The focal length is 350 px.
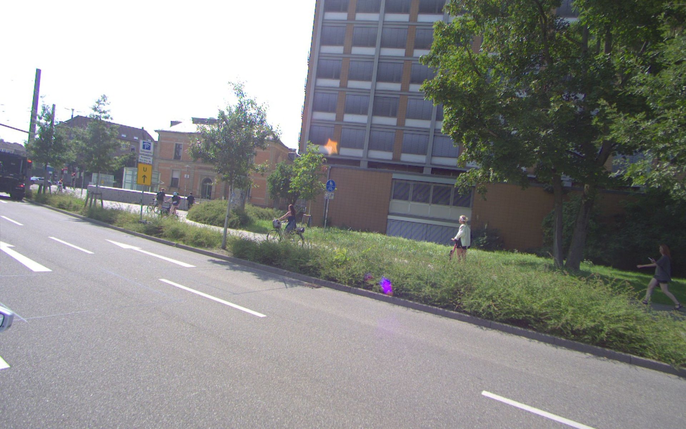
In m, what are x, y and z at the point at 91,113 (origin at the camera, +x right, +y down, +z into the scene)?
(-13.28, -5.60, 18.52)

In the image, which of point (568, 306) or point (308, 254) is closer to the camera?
point (568, 306)

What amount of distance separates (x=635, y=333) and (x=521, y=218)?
19697 millimetres

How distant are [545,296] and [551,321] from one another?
2.28 ft

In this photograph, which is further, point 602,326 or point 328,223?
point 328,223

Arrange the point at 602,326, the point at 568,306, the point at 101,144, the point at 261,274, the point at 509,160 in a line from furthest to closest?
the point at 101,144 → the point at 509,160 → the point at 261,274 → the point at 568,306 → the point at 602,326

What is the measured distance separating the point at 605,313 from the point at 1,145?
32677 millimetres

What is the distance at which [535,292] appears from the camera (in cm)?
665

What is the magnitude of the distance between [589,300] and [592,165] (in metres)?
7.45

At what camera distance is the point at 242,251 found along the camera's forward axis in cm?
1047

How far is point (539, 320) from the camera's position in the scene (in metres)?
6.23

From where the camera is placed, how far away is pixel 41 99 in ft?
82.5

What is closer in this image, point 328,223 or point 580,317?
point 580,317

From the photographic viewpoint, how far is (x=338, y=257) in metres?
8.80

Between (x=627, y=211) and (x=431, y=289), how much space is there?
2189cm

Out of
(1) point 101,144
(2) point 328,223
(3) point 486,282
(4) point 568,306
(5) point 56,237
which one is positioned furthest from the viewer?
(2) point 328,223

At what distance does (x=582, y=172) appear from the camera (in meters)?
11.9

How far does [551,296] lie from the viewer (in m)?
6.40

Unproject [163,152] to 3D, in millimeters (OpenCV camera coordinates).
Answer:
(-29024, -10958, 56484)

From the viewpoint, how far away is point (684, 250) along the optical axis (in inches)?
735

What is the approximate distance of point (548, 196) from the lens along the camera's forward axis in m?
23.4

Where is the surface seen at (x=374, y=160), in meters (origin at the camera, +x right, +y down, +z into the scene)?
(3.21, -6.60, 38.17)

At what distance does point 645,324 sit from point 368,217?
20611mm
